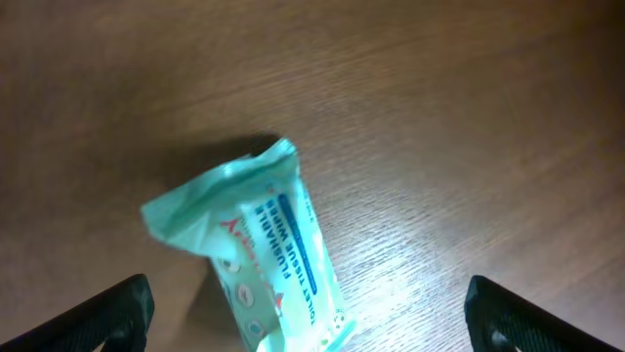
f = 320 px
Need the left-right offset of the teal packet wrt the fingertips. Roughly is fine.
1 in left.
